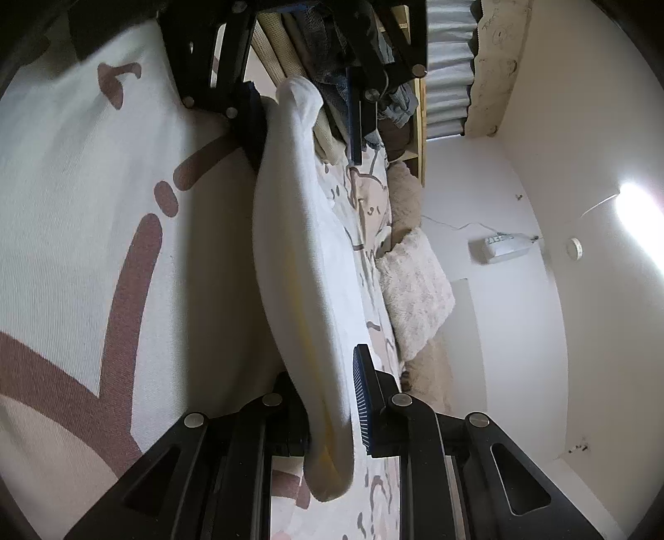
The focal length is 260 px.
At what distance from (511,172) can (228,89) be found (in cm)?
169.6

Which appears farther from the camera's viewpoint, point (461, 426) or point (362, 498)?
point (362, 498)

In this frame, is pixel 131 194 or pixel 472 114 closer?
pixel 131 194

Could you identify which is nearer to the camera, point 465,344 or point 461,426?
point 461,426

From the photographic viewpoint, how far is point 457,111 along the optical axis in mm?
1055

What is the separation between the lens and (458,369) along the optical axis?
1197 mm

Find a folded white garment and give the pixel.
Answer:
(298, 249)

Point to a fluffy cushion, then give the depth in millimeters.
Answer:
[415,290], 833 millimeters

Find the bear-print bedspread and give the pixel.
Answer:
(82, 249)

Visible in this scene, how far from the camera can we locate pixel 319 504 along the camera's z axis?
101mm

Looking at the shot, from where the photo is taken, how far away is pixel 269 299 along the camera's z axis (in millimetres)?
84

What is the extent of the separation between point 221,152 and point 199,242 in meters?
0.052

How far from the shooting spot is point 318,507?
3.90 inches

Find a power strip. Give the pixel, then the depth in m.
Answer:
[498,244], 1.099 m

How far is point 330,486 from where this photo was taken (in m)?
0.072

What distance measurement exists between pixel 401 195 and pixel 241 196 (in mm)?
1006

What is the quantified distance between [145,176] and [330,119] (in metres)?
0.310

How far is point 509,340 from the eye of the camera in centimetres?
113.5

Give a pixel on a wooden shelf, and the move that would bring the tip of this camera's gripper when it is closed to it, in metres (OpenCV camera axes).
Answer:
[419, 124], offset (0.326, -0.657, 0.676)

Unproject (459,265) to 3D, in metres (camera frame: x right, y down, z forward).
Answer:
(0.665, -0.113, 1.255)

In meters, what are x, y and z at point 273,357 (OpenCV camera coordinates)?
(-0.027, 0.032, 0.109)

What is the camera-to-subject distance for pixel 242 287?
10.2cm
